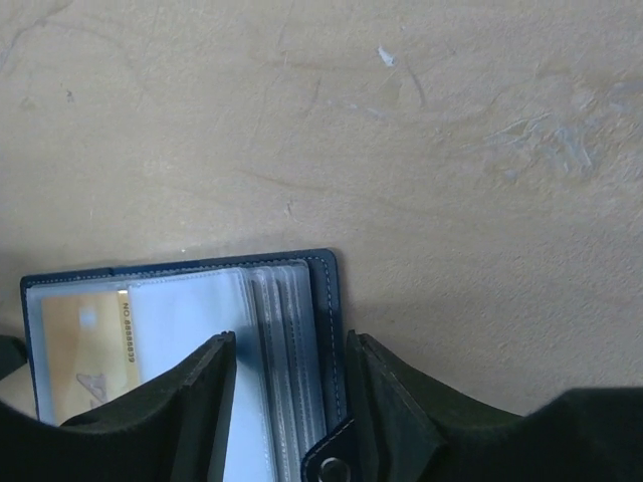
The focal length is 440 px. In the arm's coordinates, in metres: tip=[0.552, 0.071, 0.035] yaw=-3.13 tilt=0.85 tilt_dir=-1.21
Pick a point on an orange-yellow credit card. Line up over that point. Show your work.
Orange-yellow credit card: at (87, 321)
Spot straight below the gripper: (304, 346)
Gap right in the picture ≈ -0.101 m
Gap up in the picture ≈ 0.004 m
Picture right, in the arm's axes = (cos(yaw), sin(yaw)) = (cos(-3.13), sin(-3.13)) = (-1.000, -0.012)
Picture up, in the arm's axes = (-sin(yaw), cos(yaw)) = (0.012, -1.000)
Move = gap right * picture right + gap up * picture up = -0.101 * (-1.000, -0.012) + 0.004 * (0.012, -1.000) = (0.101, -0.003) m
Target = tip + move = (0.552, 0.071) + (0.101, -0.003) = (0.653, 0.068) m
Length of the move = sqrt(0.101^2 + (-0.003)^2) = 0.101 m
Lined up to begin with (within 0.02 m)? 0.101 >= 0.02, so no
